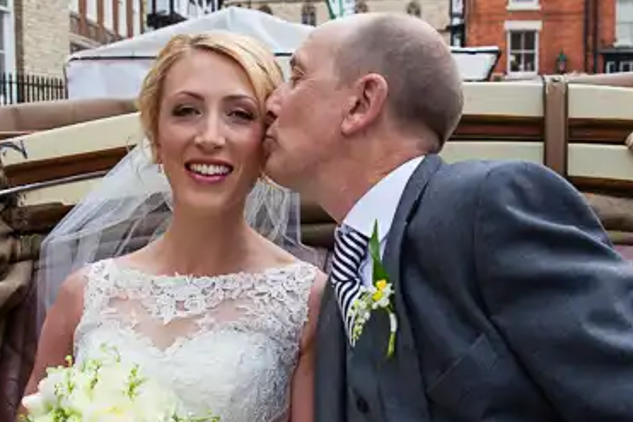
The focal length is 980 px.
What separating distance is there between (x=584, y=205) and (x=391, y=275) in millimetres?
378

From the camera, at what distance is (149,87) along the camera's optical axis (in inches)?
99.4

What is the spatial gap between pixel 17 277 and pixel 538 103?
181 cm

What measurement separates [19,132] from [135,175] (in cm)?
76

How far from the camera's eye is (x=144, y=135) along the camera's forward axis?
9.49ft

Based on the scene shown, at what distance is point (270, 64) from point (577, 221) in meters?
1.05

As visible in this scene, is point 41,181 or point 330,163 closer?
point 330,163

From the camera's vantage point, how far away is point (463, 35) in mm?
34429

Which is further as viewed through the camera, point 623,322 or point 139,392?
point 139,392

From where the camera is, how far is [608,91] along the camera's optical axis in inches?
126

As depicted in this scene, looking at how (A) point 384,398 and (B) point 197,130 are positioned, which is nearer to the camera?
(A) point 384,398

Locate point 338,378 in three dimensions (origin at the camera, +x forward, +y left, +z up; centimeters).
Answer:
(208, -5, -36)

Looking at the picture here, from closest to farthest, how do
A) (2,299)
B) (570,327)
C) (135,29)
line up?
(570,327)
(2,299)
(135,29)

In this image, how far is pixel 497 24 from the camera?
123 feet

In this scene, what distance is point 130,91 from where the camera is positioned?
6.56 meters

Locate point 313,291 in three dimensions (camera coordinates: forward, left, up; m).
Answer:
(2.55, 0.01, -0.21)

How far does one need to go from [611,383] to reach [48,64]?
1657cm

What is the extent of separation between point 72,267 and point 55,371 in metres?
0.96

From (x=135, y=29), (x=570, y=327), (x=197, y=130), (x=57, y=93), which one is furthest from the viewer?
(x=135, y=29)

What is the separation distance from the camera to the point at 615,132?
323 centimetres

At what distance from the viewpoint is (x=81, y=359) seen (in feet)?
7.75

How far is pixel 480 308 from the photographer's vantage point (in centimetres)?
176

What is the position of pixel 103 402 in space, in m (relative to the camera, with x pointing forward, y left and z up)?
(1.96, 0.43, -0.38)
